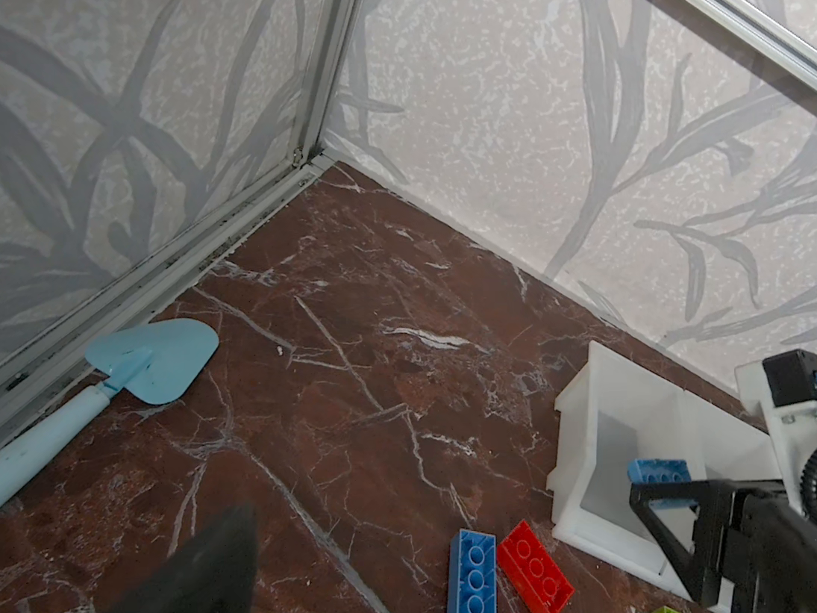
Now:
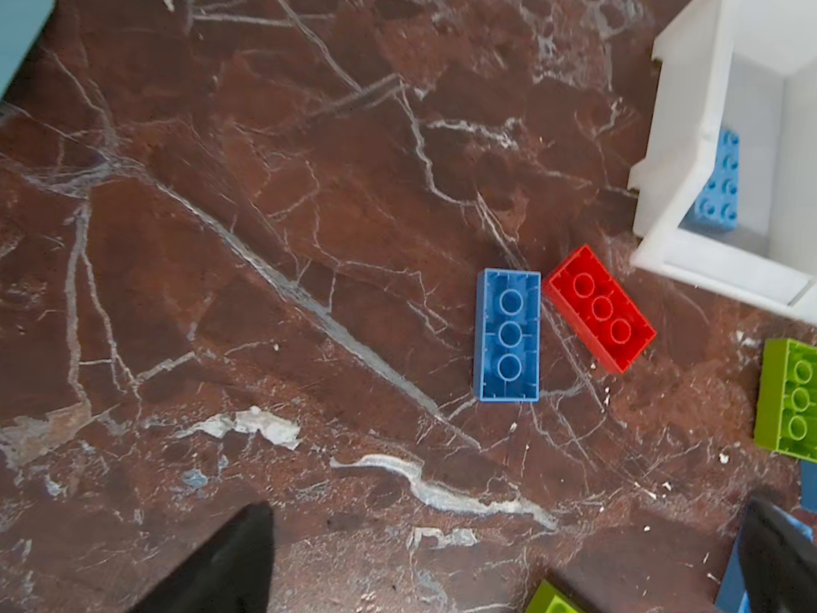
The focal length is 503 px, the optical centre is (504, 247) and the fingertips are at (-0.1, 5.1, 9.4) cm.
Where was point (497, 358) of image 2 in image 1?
[466, 599]
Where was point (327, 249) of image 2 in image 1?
[351, 512]
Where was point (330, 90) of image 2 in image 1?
[365, 409]
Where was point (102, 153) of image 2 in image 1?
[222, 432]
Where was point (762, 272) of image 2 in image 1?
[636, 545]
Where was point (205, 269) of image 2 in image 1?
[270, 517]
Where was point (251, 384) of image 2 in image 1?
[286, 612]
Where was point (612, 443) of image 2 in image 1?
out of view
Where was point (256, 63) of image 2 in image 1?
[323, 389]
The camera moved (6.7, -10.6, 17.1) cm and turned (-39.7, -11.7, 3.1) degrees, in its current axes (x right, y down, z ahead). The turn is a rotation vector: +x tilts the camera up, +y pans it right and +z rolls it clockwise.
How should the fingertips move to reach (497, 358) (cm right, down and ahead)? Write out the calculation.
Same point in image 1: (466, 599)
Lens distortion: small, but non-square pixels can throw off triangulation
Estimated depth ~ 26.8 cm
Right of the camera ~ -0.4 cm
Down from the camera ~ 5.5 cm
Offset = (right, down, depth) - fingertips = (-0.4, 5.5, 26.8) - (-0.1, 5.1, 9.4) = (-0.3, 0.4, 17.4) cm
Is that point where the fingertips would close? no
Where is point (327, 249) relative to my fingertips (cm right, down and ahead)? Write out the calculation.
Same point in image 1: (351, 512)
Lens distortion: small
Without the rotation = (351, 512) rotated by (39.7, 11.7, -3.1) degrees = (475, 142)
Parallax in x = 475 - 327 = 148 px
Pixels from centre = 475 - 504 = -29 px
Depth = (focal length * move right - pixels from centre * move ahead) / parallax = (503 * 6.7 - (-29) * 17.1) / 148 = (3370.1 - (-495.9)) / 148 = 3866 / 148 = 26.1 cm
Right of the camera = (x - centre x) * depth / focal length = (327 - 504) * 26.1 / 503 = -9.2 cm
Down from the camera = (y - centre y) * depth / focal length = (249 - 247) * 26.1 / 503 = 0.1 cm
Offset = (right, down, depth) - fingertips = (-9.2, 0.1, 26.1) - (-0.1, 5.1, 9.4) = (-9.1, -5.0, 16.7) cm
Is that point where the fingertips would close? no
